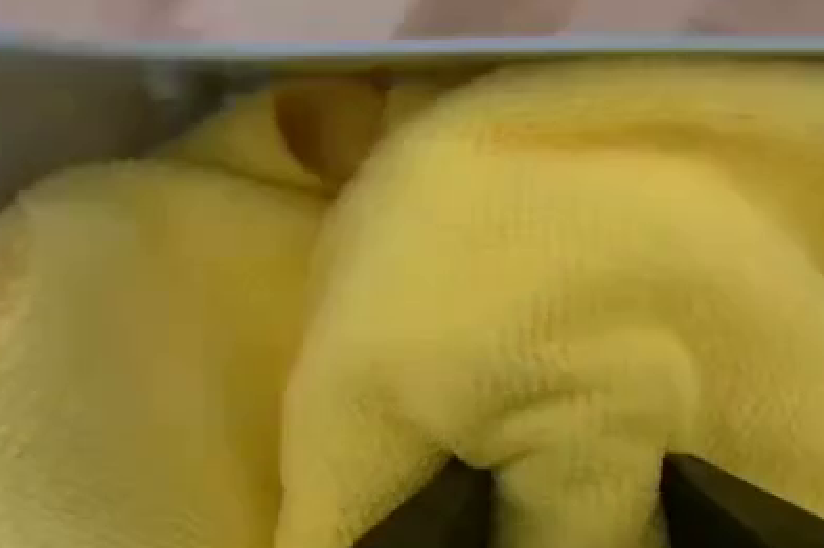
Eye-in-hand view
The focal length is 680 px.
The distance from the fingertips to the towel at 557,270 is 1.5 inches.
